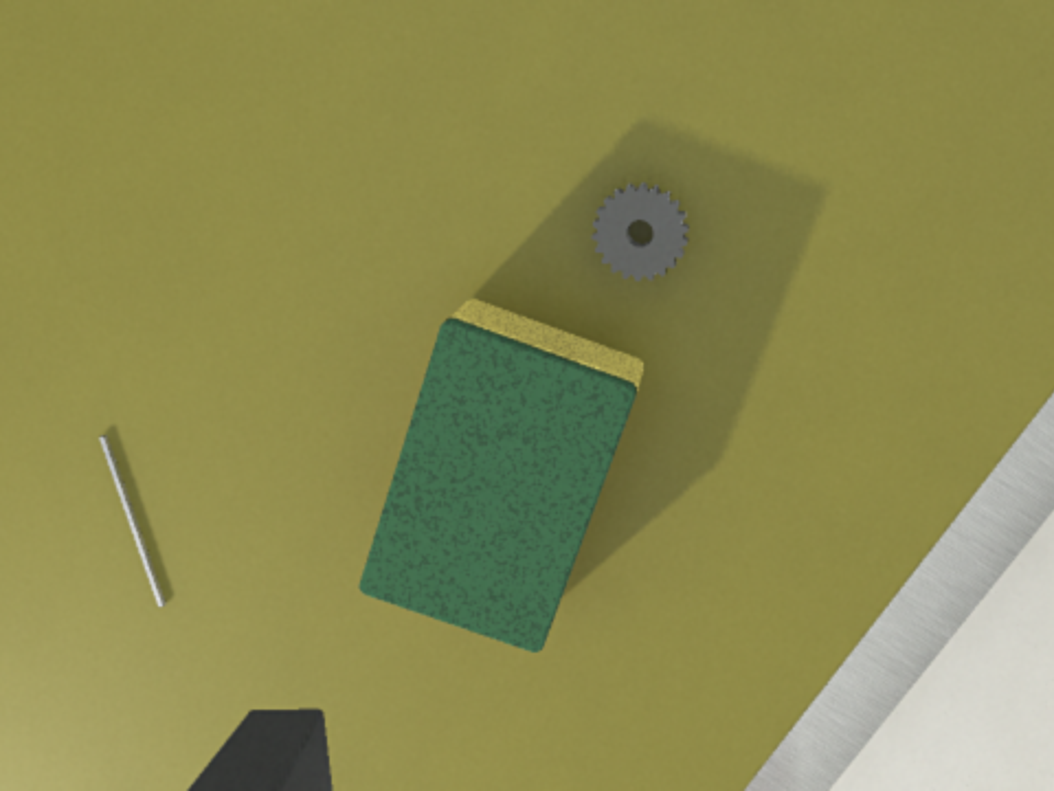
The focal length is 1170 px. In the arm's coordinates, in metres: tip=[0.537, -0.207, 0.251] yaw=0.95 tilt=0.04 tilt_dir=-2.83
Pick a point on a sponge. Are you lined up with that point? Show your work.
Sponge: at (499, 473)
Where the gripper would land: (717, 304)
Error right in the image ≈ -0.073 m
Error up in the image ≈ -0.048 m
Image right, in the arm's axes = (cos(yaw), sin(yaw)) = (cos(0.95), sin(0.95)) = (0.582, 0.813)
Image up, in the arm's axes = (-sin(yaw), cos(yaw)) = (-0.813, 0.582)
Move = error right × image right + error up × image up = -0.073 × (0.582, 0.813) + (-0.048) × (-0.813, 0.582) = (-0.003, -0.087) m
Target = tip + move = (0.537, -0.207) + (-0.003, -0.087) = (0.534, -0.294) m
Distance to move = √((-0.003)² + (-0.087)²) = 0.087 m
Lined up (within 0.02 m)? 0.087 ≥ 0.02, so no
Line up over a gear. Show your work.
Gear: at (626, 247)
Where the gripper would land: (717, 304)
Error right in the image ≈ -0.031 m
Error up in the image ≈ 0.022 m
Image right, in the arm's axes = (cos(yaw), sin(yaw)) = (cos(0.95), sin(0.95)) = (0.582, 0.813)
Image up, in the arm's axes = (-sin(yaw), cos(yaw)) = (-0.813, 0.582)
Move = error right × image right + error up × image up = -0.031 × (0.582, 0.813) + 0.022 × (-0.813, 0.582) = (-0.036, -0.012) m
Target = tip + move = (0.537, -0.207) + (-0.036, -0.012) = (0.501, -0.219) m
Distance to move = √((-0.036)² + (-0.012)²) = 0.038 m
Lined up before moving (within 0.02 m)? 0.038 ≥ 0.02, so no
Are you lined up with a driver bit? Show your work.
Driver bit: at (132, 519)
Where the gripper would land: (717, 304)
Error right in the image ≈ -0.219 m
Error up in the image ≈ -0.079 m
Image right, in the arm's axes = (cos(yaw), sin(yaw)) = (cos(0.95), sin(0.95)) = (0.582, 0.813)
Image up, in the arm's axes = (-sin(yaw), cos(yaw)) = (-0.813, 0.582)
Move = error right × image right + error up × image up = -0.219 × (0.582, 0.813) + (-0.079) × (-0.813, 0.582) = (-0.063, -0.224) m
Target = tip + move = (0.537, -0.207) + (-0.063, -0.224) = (0.474, -0.431) m
Distance to move = √((-0.063)² + (-0.224)²) = 0.233 m
Lined up (within 0.02 m)? 0.233 ≥ 0.02, so no
